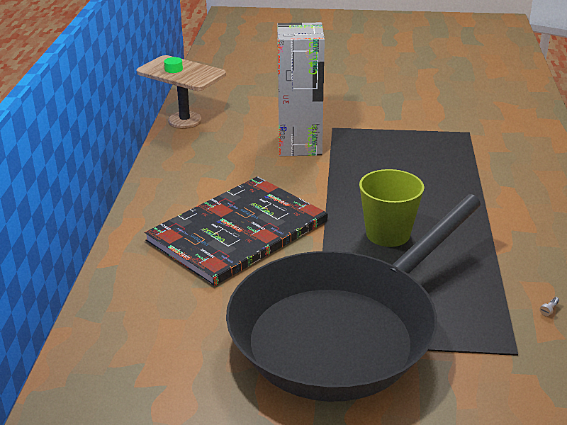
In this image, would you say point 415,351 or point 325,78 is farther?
point 325,78

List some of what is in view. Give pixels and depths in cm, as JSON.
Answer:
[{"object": "cup", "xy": [387, 214], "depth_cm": 110.2}, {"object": "box", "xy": [300, 88], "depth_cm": 129.6}]

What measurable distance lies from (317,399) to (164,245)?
33.7 cm

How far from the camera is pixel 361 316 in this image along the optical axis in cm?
101.0

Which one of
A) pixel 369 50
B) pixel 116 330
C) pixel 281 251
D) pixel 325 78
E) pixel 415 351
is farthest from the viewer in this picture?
pixel 369 50

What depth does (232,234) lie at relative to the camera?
1.144 m

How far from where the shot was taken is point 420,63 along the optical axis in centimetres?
168.0

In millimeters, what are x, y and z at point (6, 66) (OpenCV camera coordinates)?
(-1081, -570, 3260)

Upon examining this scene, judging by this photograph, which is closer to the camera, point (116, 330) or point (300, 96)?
point (116, 330)

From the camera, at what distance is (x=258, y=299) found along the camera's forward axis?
101.6 cm

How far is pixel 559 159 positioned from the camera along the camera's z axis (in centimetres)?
134.7

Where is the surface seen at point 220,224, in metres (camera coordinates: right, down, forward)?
(-0.088, 0.016, 1.165)

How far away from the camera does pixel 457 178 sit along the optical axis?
129.2 centimetres

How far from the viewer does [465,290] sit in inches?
41.70

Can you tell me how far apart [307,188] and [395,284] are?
11.78 inches

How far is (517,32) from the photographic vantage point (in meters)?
1.821

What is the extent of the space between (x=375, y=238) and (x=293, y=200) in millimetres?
144

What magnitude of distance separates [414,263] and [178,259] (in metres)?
0.313
